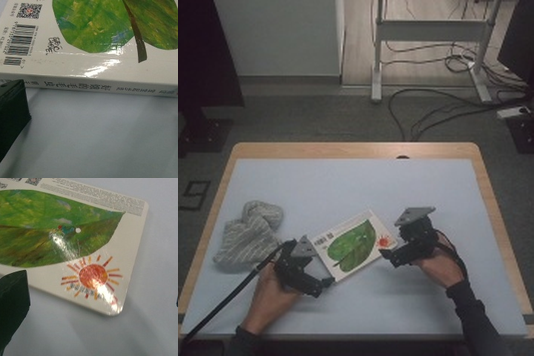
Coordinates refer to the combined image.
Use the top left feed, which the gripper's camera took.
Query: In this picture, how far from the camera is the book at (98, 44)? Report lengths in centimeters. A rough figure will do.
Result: Approximately 10 centimeters
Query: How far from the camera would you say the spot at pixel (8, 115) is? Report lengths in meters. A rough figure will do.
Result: Approximately 0.07 meters
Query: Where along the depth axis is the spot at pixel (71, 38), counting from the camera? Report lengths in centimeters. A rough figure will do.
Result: Approximately 10 centimeters
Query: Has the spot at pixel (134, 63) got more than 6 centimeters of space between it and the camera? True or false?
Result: True
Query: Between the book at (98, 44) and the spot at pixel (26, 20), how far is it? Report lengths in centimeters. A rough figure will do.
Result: Approximately 5 centimeters
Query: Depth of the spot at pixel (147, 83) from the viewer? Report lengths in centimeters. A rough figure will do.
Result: Approximately 9 centimeters
